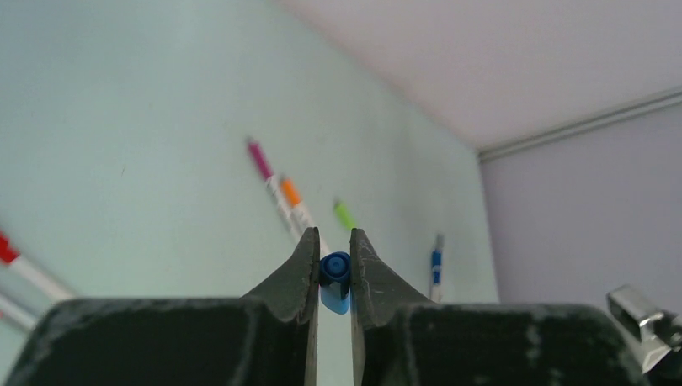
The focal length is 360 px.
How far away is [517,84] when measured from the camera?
2.245 feet

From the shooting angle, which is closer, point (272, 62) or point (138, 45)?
point (138, 45)

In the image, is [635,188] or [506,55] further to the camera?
[635,188]

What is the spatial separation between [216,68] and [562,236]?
0.80m

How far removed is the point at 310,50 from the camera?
51.9cm

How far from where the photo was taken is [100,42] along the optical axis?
0.31m

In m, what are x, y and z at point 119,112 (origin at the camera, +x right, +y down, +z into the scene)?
(-0.188, -0.068, 0.305)

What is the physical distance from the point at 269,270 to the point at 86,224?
17.2 cm

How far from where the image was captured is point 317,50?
0.53 meters

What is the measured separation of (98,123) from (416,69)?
0.50 m

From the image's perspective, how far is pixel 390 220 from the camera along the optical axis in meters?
0.57

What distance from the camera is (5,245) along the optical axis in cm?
22.7

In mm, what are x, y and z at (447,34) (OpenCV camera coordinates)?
(165, -246, 555)

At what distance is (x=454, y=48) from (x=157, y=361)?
0.64 meters

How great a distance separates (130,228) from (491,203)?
0.85m

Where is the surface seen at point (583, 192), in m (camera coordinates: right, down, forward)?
(0.546, -0.002, 0.804)

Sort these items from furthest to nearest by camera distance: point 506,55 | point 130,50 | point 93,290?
point 506,55
point 130,50
point 93,290

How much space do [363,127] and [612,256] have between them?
605 millimetres

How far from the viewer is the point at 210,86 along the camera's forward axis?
380mm

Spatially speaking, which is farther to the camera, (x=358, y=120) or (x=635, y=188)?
(x=635, y=188)

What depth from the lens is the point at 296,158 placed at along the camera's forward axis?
1.474ft

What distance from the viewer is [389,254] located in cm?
54.7

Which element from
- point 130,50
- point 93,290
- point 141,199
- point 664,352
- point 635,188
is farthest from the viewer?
point 635,188
